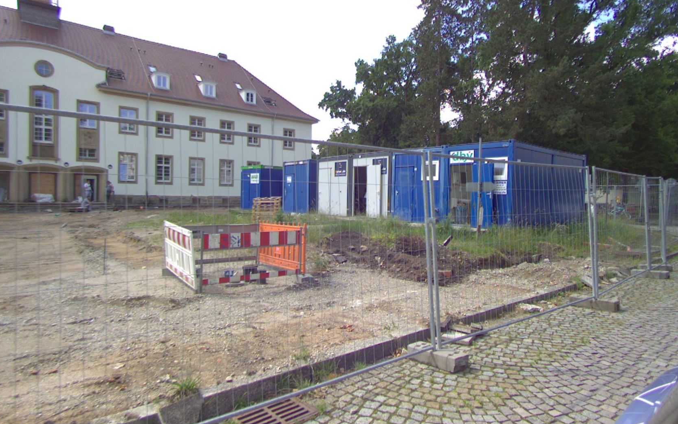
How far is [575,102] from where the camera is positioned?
98.5 ft

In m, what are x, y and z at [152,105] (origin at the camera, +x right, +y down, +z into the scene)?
(-16.29, -8.93, 34.44)

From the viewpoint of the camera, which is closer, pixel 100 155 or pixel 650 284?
pixel 650 284

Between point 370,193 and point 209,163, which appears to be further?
point 209,163

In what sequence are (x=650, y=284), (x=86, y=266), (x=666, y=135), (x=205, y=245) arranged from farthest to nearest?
(x=666, y=135) → (x=86, y=266) → (x=650, y=284) → (x=205, y=245)

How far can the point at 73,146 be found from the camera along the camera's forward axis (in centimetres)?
3085

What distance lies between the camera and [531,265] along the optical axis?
28.4 feet

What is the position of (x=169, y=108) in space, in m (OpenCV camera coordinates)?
(-15.17, -8.91, 35.38)

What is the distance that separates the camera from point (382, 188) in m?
16.5

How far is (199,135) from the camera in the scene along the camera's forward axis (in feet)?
123

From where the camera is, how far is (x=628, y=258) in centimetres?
1030

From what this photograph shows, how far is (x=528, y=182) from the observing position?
13061 millimetres

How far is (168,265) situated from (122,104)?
30134mm

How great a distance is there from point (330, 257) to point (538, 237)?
20.5ft

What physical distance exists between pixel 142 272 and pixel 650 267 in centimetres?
1065

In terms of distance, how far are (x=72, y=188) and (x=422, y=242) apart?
31.5m

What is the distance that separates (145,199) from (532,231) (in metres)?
31.7

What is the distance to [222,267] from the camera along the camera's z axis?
9.38 meters

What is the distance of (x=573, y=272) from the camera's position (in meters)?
8.49

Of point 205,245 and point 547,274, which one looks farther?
point 547,274

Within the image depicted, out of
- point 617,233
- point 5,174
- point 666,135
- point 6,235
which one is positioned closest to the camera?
point 617,233

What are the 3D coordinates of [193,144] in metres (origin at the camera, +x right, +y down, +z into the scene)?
(-13.47, -6.05, 36.91)

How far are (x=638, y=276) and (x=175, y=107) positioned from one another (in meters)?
35.8
